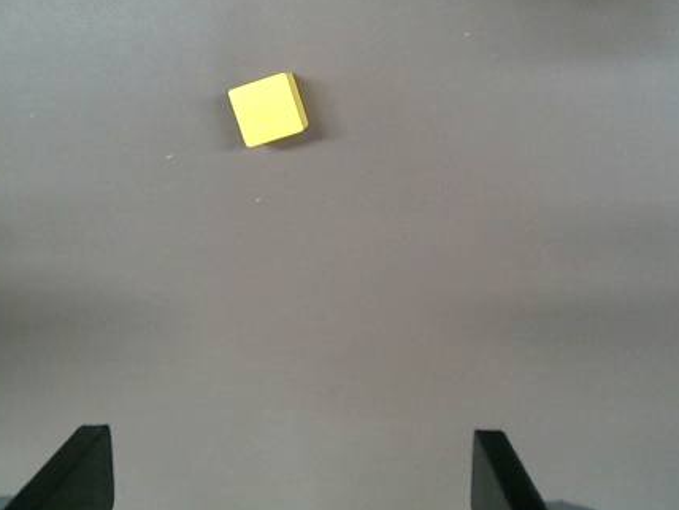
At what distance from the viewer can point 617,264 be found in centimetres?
56.0

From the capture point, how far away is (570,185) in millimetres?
542

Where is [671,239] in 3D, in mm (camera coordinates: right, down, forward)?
(300, -14, 551)

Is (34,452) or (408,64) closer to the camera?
(408,64)

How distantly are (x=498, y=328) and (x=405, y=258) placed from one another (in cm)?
11.2

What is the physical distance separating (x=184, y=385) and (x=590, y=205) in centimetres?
42.4

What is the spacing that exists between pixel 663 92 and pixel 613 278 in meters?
0.169

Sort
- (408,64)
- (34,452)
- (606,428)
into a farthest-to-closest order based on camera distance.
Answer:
(34,452) → (606,428) → (408,64)

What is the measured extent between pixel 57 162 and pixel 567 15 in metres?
0.470

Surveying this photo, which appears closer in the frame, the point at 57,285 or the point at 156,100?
the point at 156,100

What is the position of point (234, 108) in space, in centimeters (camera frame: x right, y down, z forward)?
(-8.6, -11.9, 49.3)

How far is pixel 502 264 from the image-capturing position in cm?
56.6

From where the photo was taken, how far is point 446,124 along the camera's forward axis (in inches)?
21.00

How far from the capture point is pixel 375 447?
62.8 cm

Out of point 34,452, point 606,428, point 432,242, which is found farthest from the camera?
point 34,452

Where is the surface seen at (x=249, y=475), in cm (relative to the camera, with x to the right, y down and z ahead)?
(-9.3, 22.8, 64.6)

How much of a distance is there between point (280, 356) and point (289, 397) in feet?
0.148

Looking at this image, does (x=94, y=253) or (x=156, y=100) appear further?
(x=94, y=253)

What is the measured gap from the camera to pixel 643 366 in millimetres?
587

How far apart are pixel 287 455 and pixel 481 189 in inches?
12.97

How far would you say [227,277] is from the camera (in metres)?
0.585

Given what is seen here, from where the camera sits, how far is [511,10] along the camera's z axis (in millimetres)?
503

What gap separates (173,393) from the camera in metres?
0.624
